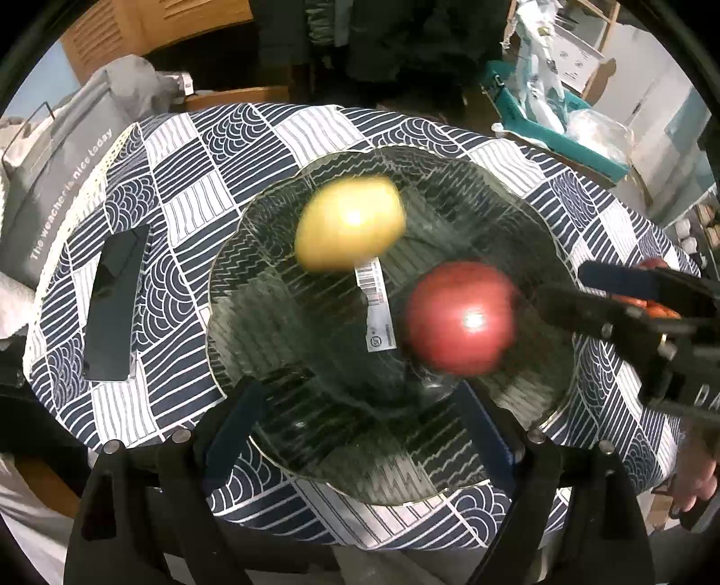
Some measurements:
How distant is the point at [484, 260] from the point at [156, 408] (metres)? 0.287m
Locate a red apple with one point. [461, 324]
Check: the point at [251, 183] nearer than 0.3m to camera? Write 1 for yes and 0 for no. 1
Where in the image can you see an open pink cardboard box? not in this picture
